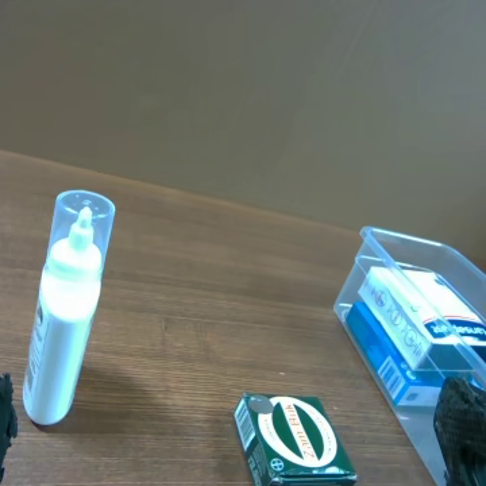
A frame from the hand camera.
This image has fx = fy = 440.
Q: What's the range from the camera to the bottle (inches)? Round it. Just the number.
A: 9
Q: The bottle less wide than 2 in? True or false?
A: true
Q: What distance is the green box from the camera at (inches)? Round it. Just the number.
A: 11
